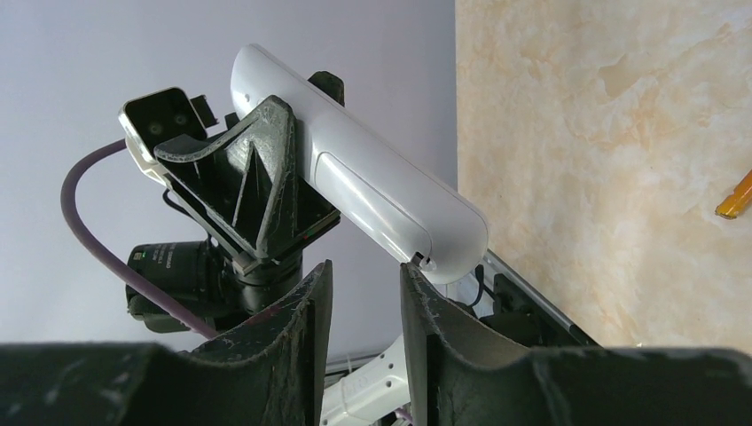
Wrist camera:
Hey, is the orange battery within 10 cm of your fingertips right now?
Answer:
No
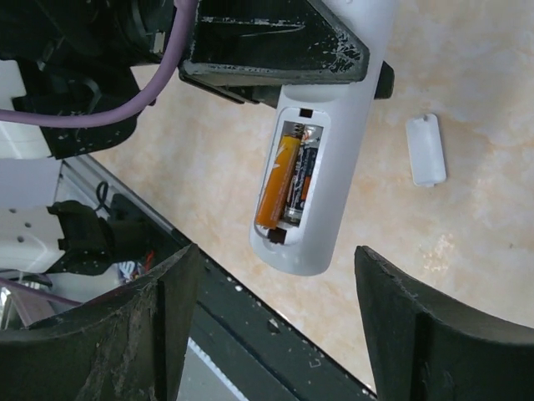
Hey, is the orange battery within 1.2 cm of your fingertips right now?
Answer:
No
